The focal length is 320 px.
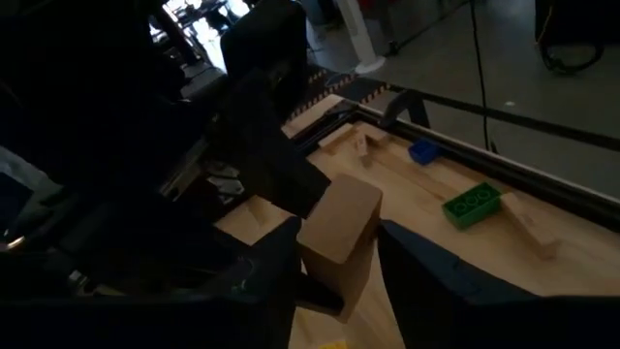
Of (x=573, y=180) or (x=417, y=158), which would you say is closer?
(x=417, y=158)

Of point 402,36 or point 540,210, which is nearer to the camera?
point 540,210

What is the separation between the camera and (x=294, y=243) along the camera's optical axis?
0.287 ft

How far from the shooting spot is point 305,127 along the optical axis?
27.83 inches

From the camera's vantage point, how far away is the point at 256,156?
121mm

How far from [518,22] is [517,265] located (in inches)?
108.31

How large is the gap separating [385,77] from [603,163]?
168.5cm

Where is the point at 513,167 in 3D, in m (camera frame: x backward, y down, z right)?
(-0.394, -0.011, 0.253)

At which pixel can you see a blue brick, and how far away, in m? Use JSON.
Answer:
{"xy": [422, 151], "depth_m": 0.485}

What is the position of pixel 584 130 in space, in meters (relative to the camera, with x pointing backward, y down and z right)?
(-1.396, -0.206, 1.216)

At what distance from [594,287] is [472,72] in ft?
7.161

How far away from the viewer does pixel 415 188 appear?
1.516 ft

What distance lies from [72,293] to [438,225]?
38.2 centimetres

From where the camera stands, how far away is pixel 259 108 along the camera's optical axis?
0.400 ft

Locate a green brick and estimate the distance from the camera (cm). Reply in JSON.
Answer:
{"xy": [472, 205], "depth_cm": 37.3}

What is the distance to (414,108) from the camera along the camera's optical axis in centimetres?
59.8

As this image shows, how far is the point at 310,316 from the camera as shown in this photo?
0.380m

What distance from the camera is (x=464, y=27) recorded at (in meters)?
2.692

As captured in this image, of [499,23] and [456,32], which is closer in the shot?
[499,23]
